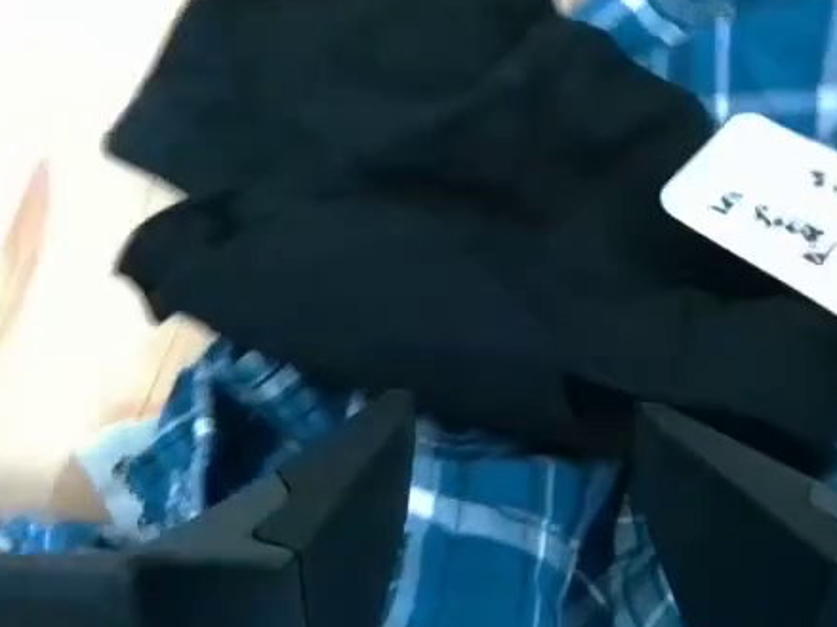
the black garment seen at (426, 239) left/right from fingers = 21 mm left
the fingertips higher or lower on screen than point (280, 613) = higher
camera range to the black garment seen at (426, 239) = 163 mm
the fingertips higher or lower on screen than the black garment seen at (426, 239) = lower
